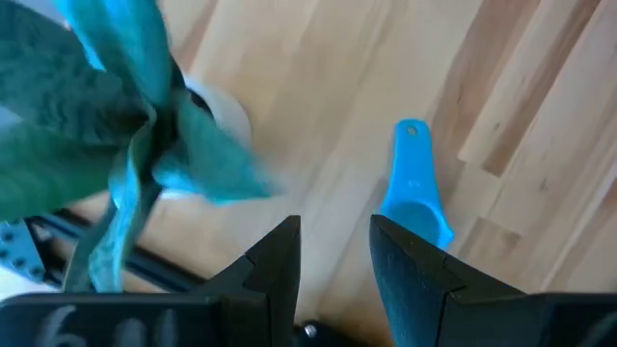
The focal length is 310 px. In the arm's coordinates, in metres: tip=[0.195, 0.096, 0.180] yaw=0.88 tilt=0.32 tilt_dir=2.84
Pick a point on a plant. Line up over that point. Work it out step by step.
Plant: at (112, 130)
Going straight down, the gripper lands at: (347, 184)
Gap right in the picture ~ -0.131 m
Gap up in the picture ~ 0.042 m
Picture right, in the arm's axes = (cos(yaw), sin(yaw)) = (cos(0.88), sin(0.88)) = (0.637, 0.771)
Picture up, in the arm's axes = (-sin(yaw), cos(yaw)) = (-0.771, 0.637)
Move = gap right * picture right + gap up * picture up = -0.131 * (0.637, 0.771) + 0.042 * (-0.771, 0.637) = (-0.116, -0.074) m
Goal = tip + move = (0.195, 0.096) + (-0.116, -0.074) = (0.079, 0.022) m
Length of the move = sqrt((-0.116)**2 + (-0.074)**2) = 0.138 m
Lined up before the move (within 0.02 m)? 0.138 >= 0.02, so no
